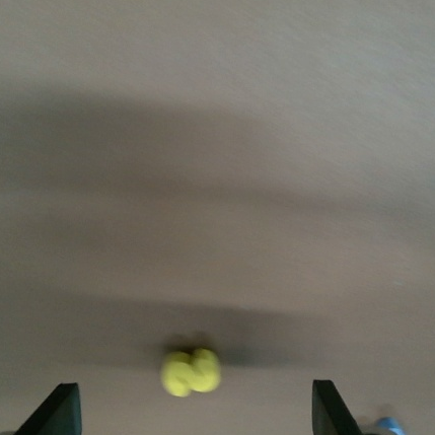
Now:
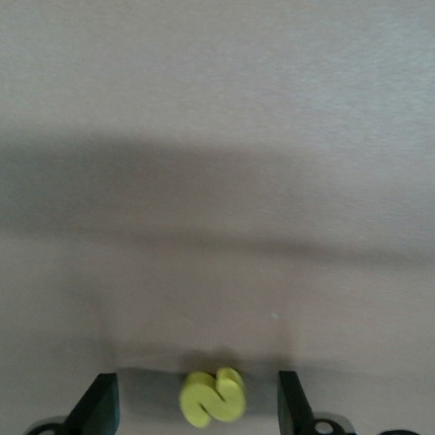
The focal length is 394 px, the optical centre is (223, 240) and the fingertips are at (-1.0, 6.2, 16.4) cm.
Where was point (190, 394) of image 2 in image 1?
[168, 370]
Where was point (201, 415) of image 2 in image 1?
[179, 386]
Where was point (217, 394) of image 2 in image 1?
[195, 370]
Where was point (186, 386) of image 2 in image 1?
[164, 364]
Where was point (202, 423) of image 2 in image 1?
[180, 393]
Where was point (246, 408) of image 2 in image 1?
[222, 380]
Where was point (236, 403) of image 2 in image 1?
[213, 377]
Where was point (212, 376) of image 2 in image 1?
[189, 354]
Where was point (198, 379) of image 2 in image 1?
[175, 358]
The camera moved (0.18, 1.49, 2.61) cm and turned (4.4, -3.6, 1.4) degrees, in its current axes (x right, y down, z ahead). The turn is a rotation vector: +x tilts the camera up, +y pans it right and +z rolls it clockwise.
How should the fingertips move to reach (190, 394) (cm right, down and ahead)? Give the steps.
Same point in image 1: (168, 370)
Lens distortion: small
Without the rotation = (168, 370) rotated by (-4.4, 3.6, -1.4) degrees = (195, 405)
Parallax in y = 405 − 394 = 11 px
Pixels from centre = 405 − 240 = 165 px
Depth = (focal length × move down − pixels from centre × move ahead) / parallax = (394 × 1.49 − 165 × 2.61) / 11 = (587.06 − 430.65) / 11 = 156.41 / 11 = 14.2 cm
Right of the camera = (x − centre x) × depth / focal length = (190 − 223) × 14.2 / 394 = -1.2 cm
Down from the camera = (y − centre y) × depth / focal length = (394 − 240) × 14.2 / 394 = 5.6 cm
Offset = (right, down, depth) − fingertips = (-1.2, 5.6, 14.2) − (-1.0, 6.2, 16.4) = (-0.2, -0.6, -2.2) cm
Between the fingers? yes
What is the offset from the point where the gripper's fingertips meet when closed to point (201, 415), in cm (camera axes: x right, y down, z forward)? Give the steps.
Same point in image 1: (179, 386)
Lens distortion: small
Without the rotation = (179, 386) rotated by (-4.4, 3.6, -1.4) degrees = (207, 421)
Parallax in x = 207 − 201 = 6 px, too small to triangulate
Depth ≈ 15.1 cm
Right of the camera = (x − centre x) × depth / focal length = (201 − 223) × 15.1 / 394 = -0.8 cm
Down from the camera = (y − centre y) × depth / focal length = (415 − 240) × 15.1 / 394 = 6.7 cm
Offset = (right, down, depth) − fingertips = (-0.8, 6.7, 15.1) − (-1.0, 6.2, 16.4) = (0.2, 0.5, -1.3) cm
Between the fingers? yes
